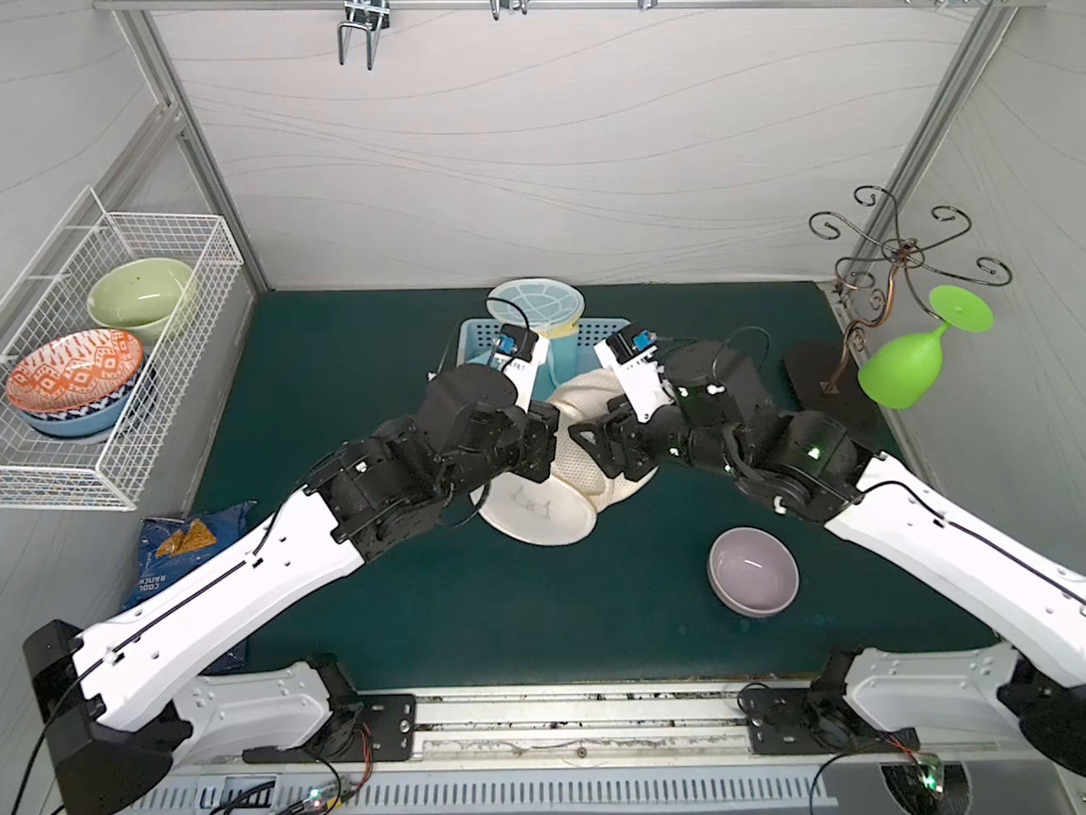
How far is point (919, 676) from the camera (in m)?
0.571
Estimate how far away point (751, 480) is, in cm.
50.4
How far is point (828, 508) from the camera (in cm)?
46.5
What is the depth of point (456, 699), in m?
0.783
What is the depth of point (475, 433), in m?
0.490
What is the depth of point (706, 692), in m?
0.789
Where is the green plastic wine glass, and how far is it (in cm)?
(903, 369), 81.5 cm
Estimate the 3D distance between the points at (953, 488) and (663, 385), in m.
0.747
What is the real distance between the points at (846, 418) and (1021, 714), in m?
0.610
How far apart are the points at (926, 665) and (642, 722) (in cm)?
34.3
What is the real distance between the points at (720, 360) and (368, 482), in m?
0.289
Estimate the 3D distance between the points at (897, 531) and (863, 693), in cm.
28.8
